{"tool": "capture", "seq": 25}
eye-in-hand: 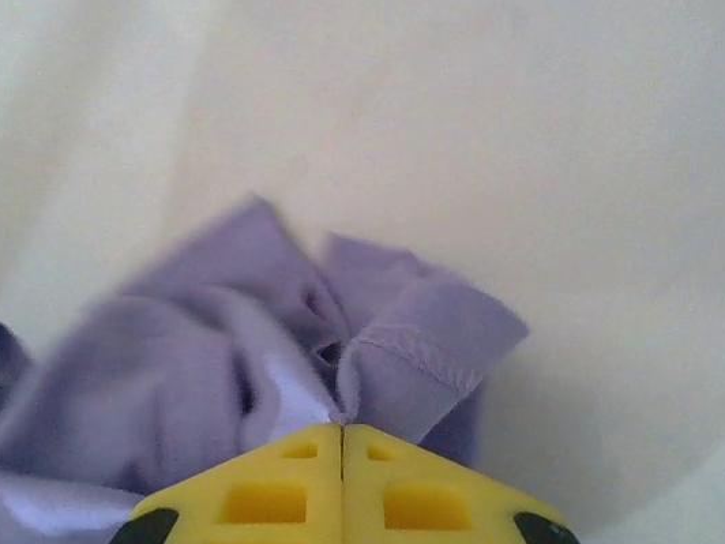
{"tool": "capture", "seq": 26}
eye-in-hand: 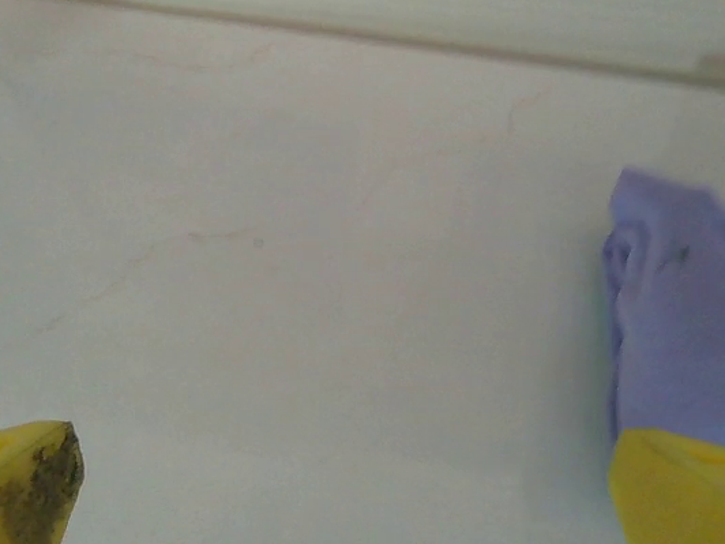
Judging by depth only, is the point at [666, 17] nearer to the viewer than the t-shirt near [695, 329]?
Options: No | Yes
No

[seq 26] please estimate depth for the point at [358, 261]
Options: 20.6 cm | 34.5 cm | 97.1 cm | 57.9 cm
34.5 cm

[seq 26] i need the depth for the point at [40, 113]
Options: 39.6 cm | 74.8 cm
39.6 cm

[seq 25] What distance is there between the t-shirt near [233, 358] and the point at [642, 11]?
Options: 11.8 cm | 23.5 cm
23.5 cm

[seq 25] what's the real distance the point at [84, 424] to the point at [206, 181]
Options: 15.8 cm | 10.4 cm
15.8 cm

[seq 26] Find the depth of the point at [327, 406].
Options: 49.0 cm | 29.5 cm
29.5 cm

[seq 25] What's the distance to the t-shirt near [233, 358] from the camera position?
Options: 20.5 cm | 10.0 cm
20.5 cm

